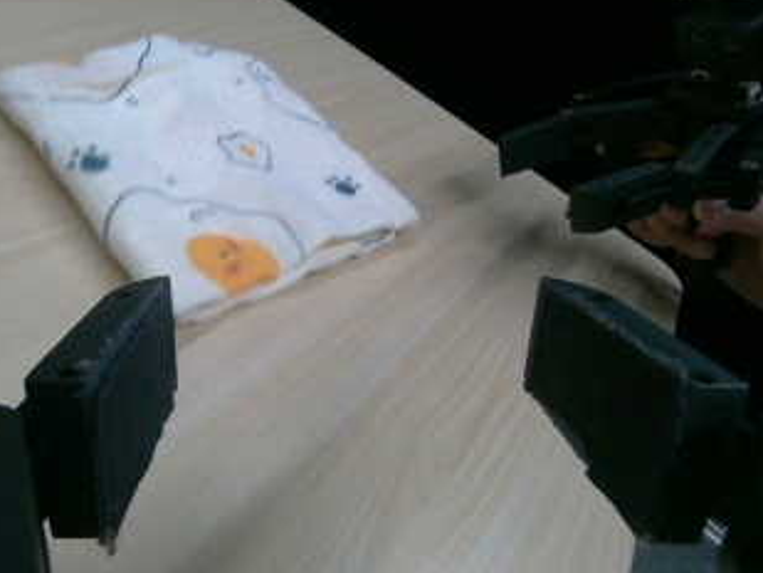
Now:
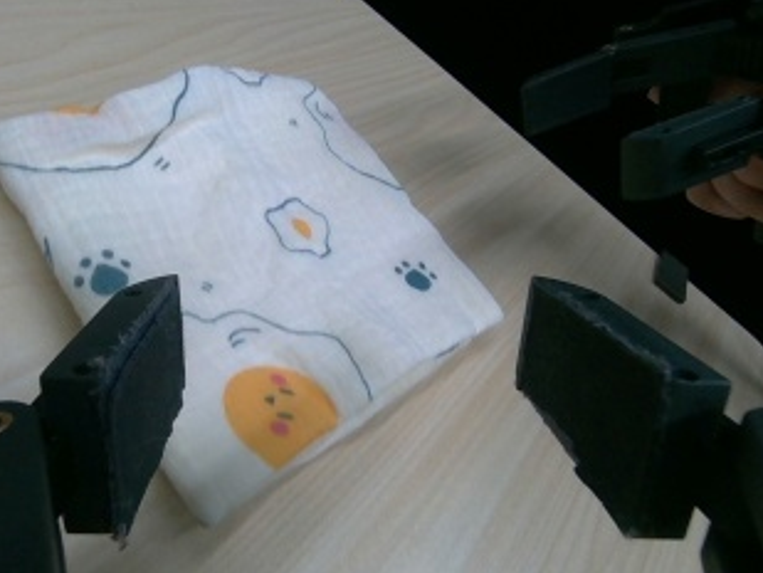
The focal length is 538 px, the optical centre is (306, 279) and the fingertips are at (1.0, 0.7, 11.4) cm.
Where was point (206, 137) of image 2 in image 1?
[166, 84]
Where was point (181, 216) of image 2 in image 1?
[149, 135]
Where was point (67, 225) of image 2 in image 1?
[61, 131]
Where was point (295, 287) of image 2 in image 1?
[242, 186]
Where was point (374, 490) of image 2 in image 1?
[311, 325]
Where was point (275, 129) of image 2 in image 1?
[224, 85]
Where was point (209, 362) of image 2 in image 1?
[173, 226]
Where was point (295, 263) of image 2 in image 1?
[242, 171]
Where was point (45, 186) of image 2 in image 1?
[42, 108]
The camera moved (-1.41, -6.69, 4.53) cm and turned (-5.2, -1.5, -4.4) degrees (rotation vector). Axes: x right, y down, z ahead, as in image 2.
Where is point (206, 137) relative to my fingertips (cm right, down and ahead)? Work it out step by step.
Match in image 1: (166, 84)
Lens distortion: small
Corrected for the turn = (166, 84) rotated by (5.2, 1.5, 4.4) degrees = (194, 18)
Parallax in y = 18 - 137 = -119 px
Pixels from centre = 18 - 279 = -261 px
Depth = (focal length · move down - pixels from centre · move ahead) / parallax = (538 · (-6.69) - (-261) · 4.53) / (-119) = (-3599.22 - (-1182.33)) / (-119) = -2416.89 / (-119) = 20.3 cm
Right of the camera = (x - centre x) · depth / focal length = (206 - 306) · 20.3 / 538 = -3.8 cm
Down from the camera = (y - centre y) · depth / focal length = (137 - 279) · 20.3 / 538 = -5.4 cm
Offset = (right, down, depth) - fingertips = (-3.8, -5.4, 20.3) - (1.0, 0.7, 11.4) = (-4.8, -6.1, 8.9) cm
Between the fingers? no
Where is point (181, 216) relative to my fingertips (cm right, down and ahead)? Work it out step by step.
Match in image 1: (149, 135)
Lens distortion: small
Corrected for the turn = (149, 135) rotated by (5.2, 1.5, 4.4) degrees = (173, 71)
Parallax in y = 71 - 216 = -145 px
Pixels from centre = 71 - 279 = -208 px
Depth = (focal length · move down - pixels from centre · move ahead) / parallax = (538 · (-6.69) - (-208) · 4.53) / (-145) = (-3599.22 - (-942.24)) / (-145) = -2656.98 / (-145) = 18.3 cm
Right of the camera = (x - centre x) · depth / focal length = (181 - 306) · 18.3 / 538 = -4.3 cm
Down from the camera = (y - centre y) · depth / focal length = (216 - 279) · 18.3 / 538 = -2.1 cm
Offset = (right, down, depth) - fingertips = (-4.3, -2.1, 18.3) - (1.0, 0.7, 11.4) = (-5.3, -2.8, 6.9) cm
Between the fingers? no
